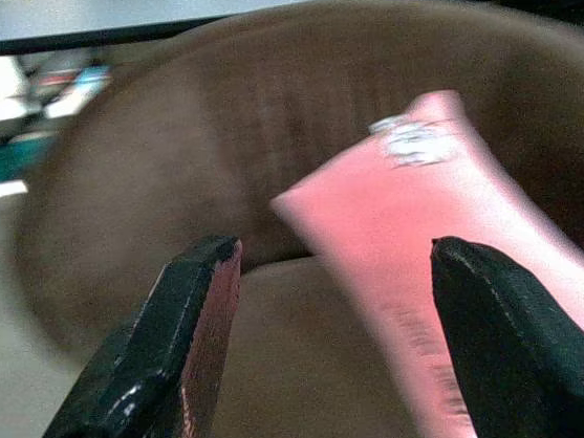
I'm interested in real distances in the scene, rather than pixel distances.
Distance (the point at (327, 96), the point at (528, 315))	57.8 centimeters.
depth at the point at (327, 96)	61.2 centimeters.
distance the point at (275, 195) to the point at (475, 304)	57.4 centimeters.
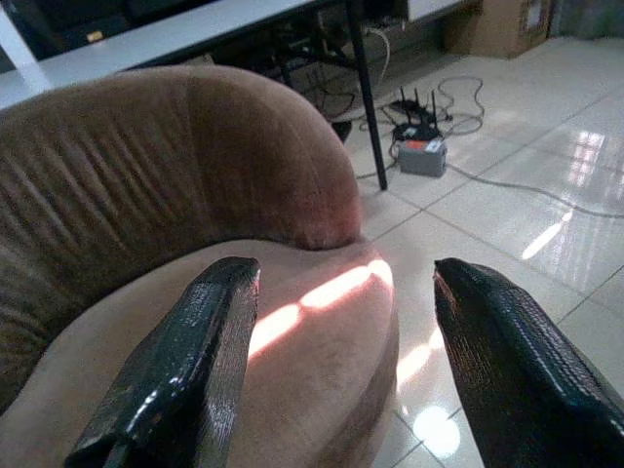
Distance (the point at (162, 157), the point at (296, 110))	28.1 centimeters.
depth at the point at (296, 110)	69.9 centimeters.
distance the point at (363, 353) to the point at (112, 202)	54.5 centimeters.
